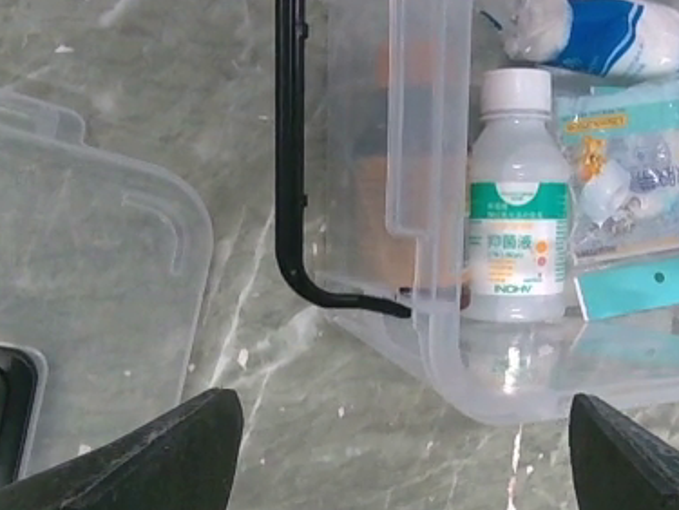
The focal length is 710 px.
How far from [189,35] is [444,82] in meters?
0.132

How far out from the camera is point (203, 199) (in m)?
0.279

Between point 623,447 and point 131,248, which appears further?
point 131,248

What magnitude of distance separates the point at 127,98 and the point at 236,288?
0.257 ft

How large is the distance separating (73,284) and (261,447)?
0.315ft

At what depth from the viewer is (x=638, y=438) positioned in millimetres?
111

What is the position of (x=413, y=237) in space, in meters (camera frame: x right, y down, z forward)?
(0.020, -0.004, 0.186)

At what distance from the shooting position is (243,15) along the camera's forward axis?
0.914 feet

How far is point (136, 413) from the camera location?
0.276 meters

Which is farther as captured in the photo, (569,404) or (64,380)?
(64,380)

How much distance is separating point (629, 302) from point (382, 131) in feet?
0.419

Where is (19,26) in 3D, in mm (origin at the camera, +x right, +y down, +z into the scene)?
(-105, -75, 256)

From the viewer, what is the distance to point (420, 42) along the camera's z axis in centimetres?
17.7

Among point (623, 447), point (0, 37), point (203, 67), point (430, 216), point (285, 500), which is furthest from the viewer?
point (285, 500)

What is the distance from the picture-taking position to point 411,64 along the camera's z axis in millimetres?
178

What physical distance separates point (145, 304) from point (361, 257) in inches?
3.41

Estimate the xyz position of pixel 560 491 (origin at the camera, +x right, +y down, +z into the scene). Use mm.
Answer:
(112, 120, 342)

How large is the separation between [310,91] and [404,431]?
15.0 centimetres

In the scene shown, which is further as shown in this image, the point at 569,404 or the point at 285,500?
the point at 285,500

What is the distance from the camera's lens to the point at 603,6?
0.288m

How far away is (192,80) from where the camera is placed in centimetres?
27.5

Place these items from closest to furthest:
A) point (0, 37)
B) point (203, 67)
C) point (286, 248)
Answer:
point (286, 248) → point (0, 37) → point (203, 67)

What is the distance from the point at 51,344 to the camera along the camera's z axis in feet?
0.871
